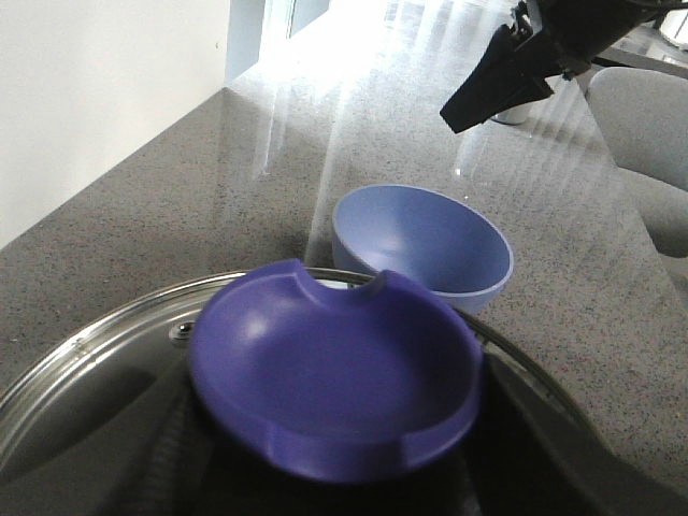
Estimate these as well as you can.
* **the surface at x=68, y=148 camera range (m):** 0.450
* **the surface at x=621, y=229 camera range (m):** 0.663
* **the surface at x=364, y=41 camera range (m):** 1.108
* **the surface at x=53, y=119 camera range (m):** 0.418
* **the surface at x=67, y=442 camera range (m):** 0.149
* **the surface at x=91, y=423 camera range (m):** 0.154
